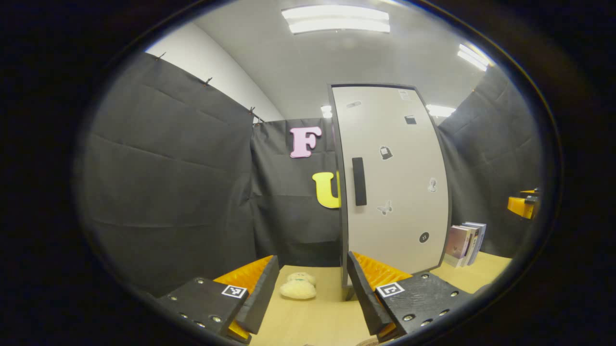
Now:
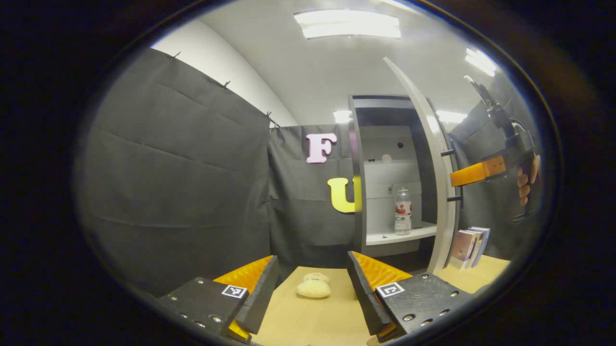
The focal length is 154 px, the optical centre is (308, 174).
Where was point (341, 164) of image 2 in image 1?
[326, 158]
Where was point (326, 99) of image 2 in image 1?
[313, 94]
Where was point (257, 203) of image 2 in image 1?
[239, 200]
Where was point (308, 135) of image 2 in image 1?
[292, 129]
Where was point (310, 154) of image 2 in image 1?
[294, 148]
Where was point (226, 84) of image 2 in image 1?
[208, 81]
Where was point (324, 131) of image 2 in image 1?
[309, 125]
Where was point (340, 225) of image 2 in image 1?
[327, 221]
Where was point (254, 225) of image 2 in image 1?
[238, 223]
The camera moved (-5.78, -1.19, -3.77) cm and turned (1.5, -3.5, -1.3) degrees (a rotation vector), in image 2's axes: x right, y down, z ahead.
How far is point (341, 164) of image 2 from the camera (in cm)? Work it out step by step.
In image 1: (326, 158)
Lens distortion: small
Without the rotation = (326, 158) rotated by (-1.5, 3.5, 1.3) degrees = (336, 162)
Shift in x = 336 − 341 = -5 px, too small to triangulate
Estimated depth ≈ 135.3 cm
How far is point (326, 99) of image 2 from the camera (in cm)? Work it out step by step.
In image 1: (313, 94)
Lens distortion: too large to triangulate
Estimated depth ≈ 267.8 cm
